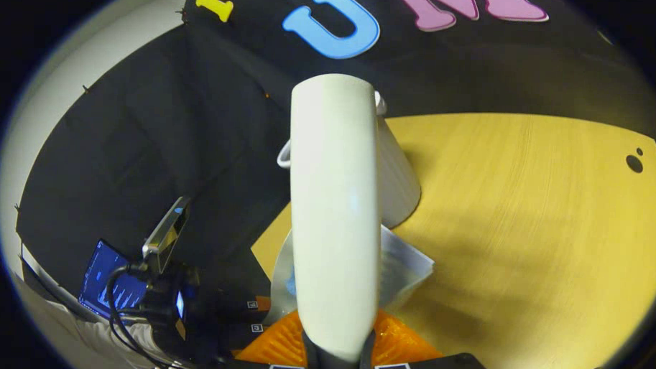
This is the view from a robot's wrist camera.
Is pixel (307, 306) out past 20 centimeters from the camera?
no

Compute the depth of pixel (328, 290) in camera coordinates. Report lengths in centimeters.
8.4

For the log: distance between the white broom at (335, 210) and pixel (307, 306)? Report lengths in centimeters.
5.1

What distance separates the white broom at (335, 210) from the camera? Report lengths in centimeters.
8.7

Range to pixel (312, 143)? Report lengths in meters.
0.094

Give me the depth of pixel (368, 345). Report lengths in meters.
0.078

